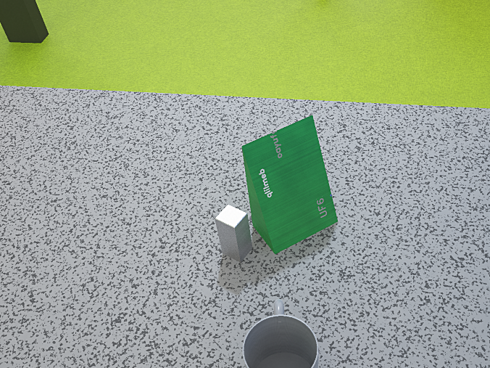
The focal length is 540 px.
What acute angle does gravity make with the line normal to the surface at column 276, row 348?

89°

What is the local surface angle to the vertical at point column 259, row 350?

1°

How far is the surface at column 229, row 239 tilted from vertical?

0°

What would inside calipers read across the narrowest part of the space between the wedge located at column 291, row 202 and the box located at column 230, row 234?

2 cm

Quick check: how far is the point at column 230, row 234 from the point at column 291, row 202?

8 cm

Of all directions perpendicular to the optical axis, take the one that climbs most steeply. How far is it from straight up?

45°

